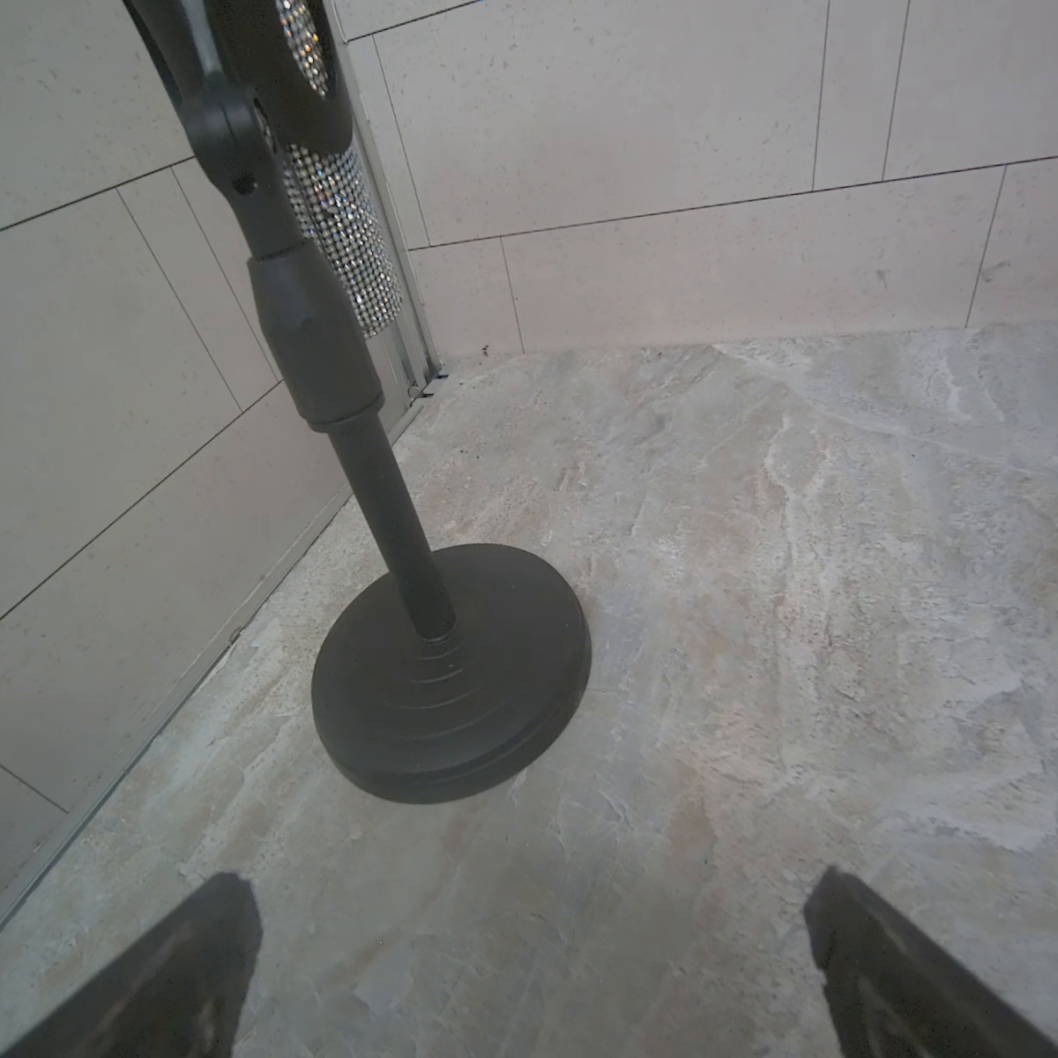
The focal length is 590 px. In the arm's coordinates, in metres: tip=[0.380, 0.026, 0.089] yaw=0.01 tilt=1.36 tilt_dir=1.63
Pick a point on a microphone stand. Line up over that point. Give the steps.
Microphone stand: pixel (450, 680)
Going straight down, the gripper lands at: (605, 1040)
Error right in the image: about -0.046 m
Error up in the image: about 0.098 m
Image right, in the arm's axes = (cos(yaw), sin(yaw)) = (cos(0.01), sin(0.01)) = (1.000, 0.010)
Image up, in the arm's axes = (-sin(yaw), cos(yaw)) = (-0.010, 1.000)
Move = error right * image right + error up * image up = -0.046 * (1.000, 0.010) + 0.098 * (-0.010, 1.000) = (-0.047, 0.098) m
New position = tip + move = (0.380, 0.026) + (-0.047, 0.098) = (0.333, 0.124) m
Distance to move = sqrt((-0.047)^2 + 0.098^2) = 0.109 m
Already lined up (within 0.02 m)? 0.109 >= 0.02, so no
